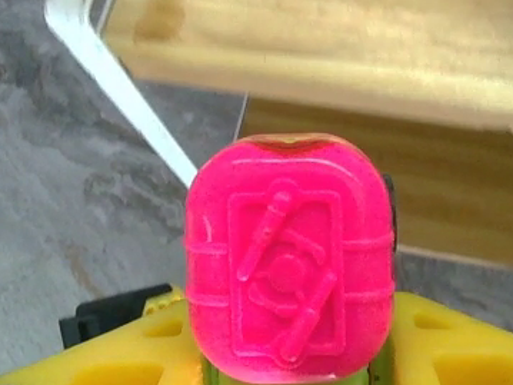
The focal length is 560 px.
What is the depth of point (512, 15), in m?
0.153
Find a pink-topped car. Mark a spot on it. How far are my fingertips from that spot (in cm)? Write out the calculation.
Where the fingertips would meet: at (296, 326), depth ≈ 9.3 cm
Pink-topped car: at (286, 286), depth ≈ 6.6 cm
Forward = object depth − fingertip depth = 6.6 − 9.3 = -2.7 cm
Right of the fingertips ≈ -0.2 cm
Down from the fingertips ≈ -1.5 cm
Total distance = √(forward² + right² + down²) = √((-2.7)² + (-0.2)² + (-1.5)²) = 3.1 cm
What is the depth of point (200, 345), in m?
0.068
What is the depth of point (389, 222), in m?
0.069
